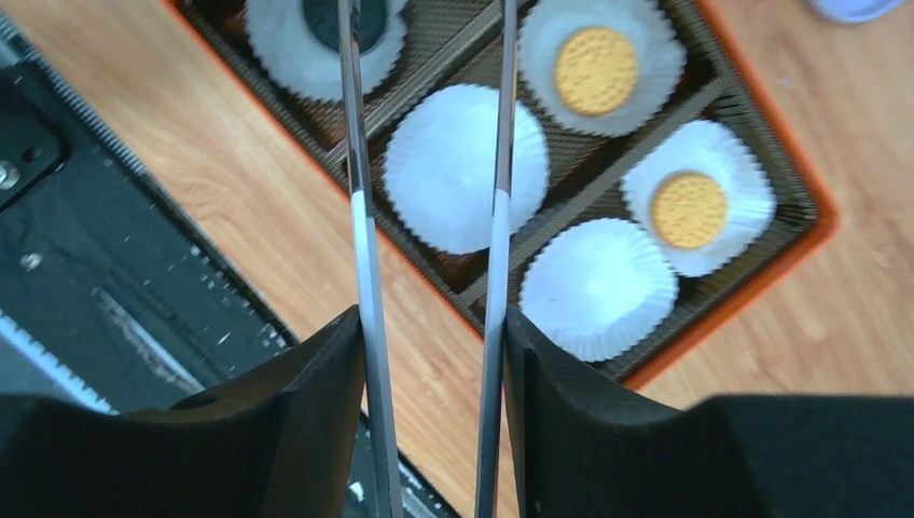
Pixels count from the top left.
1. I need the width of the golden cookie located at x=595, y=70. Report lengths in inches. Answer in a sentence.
I'd say 1.9 in.
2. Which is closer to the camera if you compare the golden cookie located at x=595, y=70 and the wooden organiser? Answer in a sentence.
The wooden organiser is in front.
